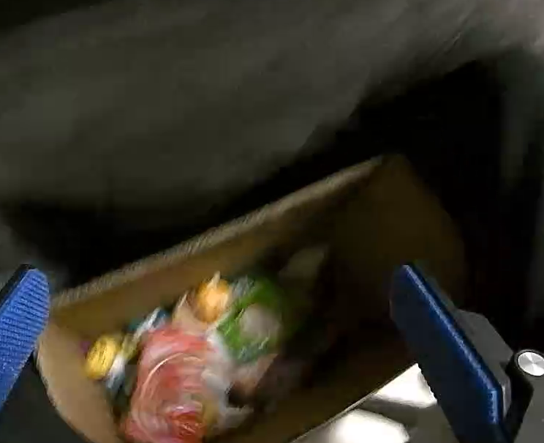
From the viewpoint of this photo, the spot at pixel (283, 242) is 53.1 cm away.
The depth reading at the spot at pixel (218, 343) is 54.1 cm.
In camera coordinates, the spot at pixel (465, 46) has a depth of 28.9 cm.
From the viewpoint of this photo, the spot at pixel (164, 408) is 50.4 cm away.
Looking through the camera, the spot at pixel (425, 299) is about 10.0 cm away.
